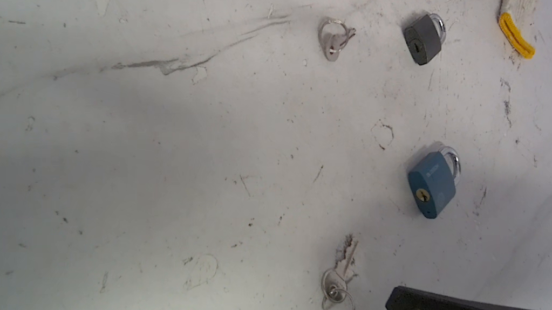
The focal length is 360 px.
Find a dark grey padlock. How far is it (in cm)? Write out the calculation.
Pixel: (424, 38)
Opposite edges: (417, 17), (436, 55)
Span in the image = √((436 − 417)² + (55 − 17)²) = 42 px
Real span ≈ 3.4 cm
Depth = focal length × real span ÷ span in the image = 360 × 3.4 ÷ 42 = 29.1 cm
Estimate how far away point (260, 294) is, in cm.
19.6
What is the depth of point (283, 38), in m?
0.23
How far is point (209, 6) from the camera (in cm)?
20.2
